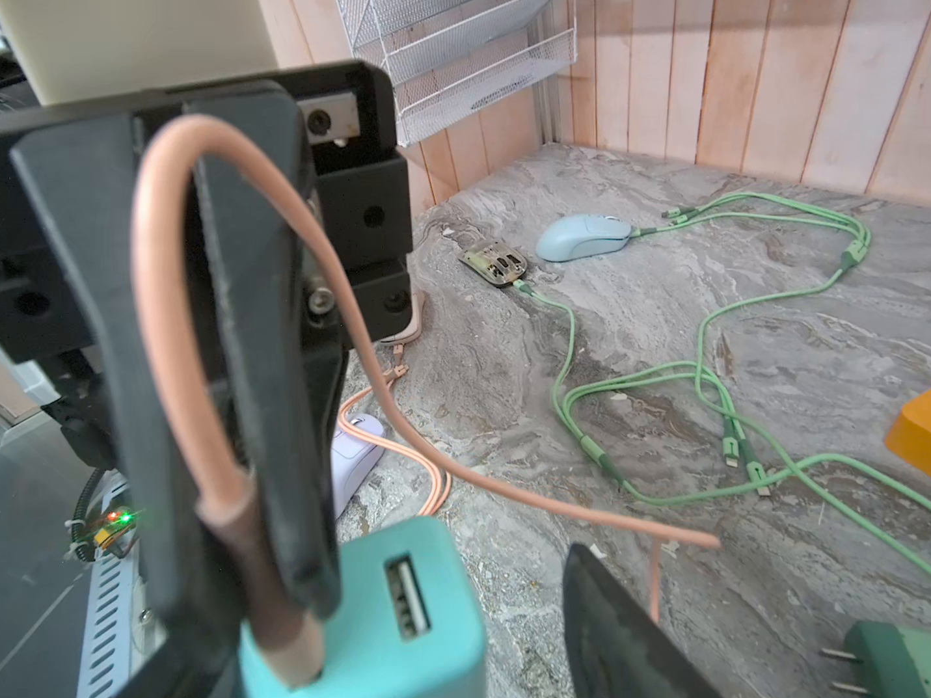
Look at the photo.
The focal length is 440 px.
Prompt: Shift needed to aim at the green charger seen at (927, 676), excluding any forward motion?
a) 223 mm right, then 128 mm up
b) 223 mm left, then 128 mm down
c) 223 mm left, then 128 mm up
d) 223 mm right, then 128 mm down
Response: d)

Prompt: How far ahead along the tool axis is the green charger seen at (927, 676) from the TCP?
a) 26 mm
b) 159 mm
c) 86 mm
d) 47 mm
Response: d)

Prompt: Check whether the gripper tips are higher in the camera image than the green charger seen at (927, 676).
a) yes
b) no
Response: a)

